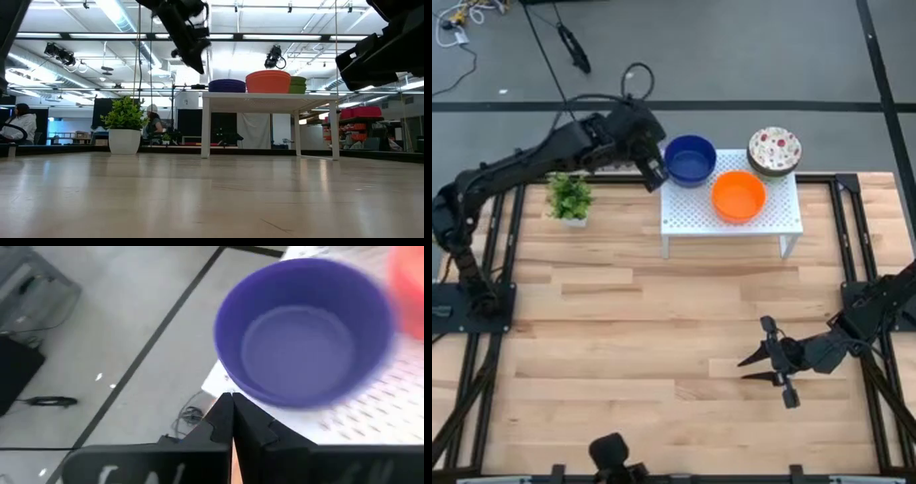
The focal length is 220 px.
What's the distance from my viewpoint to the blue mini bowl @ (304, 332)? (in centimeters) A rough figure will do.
Estimated at 19cm.
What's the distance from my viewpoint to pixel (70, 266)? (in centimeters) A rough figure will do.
Estimated at 235cm.
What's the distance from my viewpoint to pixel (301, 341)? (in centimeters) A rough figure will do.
Estimated at 19cm.
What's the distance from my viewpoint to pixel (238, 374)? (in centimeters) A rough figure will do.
Estimated at 17cm.
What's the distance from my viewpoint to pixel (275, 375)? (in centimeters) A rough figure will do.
Estimated at 19cm.
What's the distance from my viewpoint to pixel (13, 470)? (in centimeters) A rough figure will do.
Estimated at 154cm.
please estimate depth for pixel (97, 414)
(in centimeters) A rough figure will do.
Its depth is about 149cm.
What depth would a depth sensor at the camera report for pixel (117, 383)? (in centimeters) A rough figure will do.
154cm from the camera.
